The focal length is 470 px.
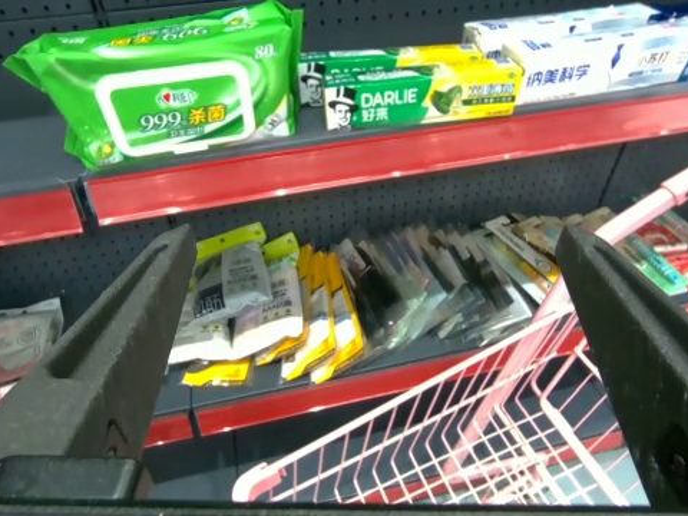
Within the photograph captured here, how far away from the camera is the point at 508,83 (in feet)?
1.41

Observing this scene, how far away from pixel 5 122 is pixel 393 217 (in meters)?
0.61

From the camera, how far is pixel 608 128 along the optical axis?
1.557 ft

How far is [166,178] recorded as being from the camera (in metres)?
0.40

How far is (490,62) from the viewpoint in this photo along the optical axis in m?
0.43

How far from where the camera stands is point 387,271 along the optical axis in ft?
2.62

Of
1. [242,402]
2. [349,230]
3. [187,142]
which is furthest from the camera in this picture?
[349,230]

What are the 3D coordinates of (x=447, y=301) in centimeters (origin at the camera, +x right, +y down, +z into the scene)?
(17.2, 7.2, 76.8)

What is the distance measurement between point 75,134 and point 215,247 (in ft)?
1.44

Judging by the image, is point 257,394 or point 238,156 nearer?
point 238,156

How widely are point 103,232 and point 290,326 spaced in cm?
36.3

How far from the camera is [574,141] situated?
0.47 m

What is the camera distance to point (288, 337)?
71.4 cm

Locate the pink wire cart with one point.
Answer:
[499,414]

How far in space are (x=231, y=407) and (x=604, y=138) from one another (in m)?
0.60

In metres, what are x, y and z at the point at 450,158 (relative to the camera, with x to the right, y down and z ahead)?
(0.103, -0.094, 0.446)

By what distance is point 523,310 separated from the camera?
0.77m

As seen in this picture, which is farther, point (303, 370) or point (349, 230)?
point (349, 230)
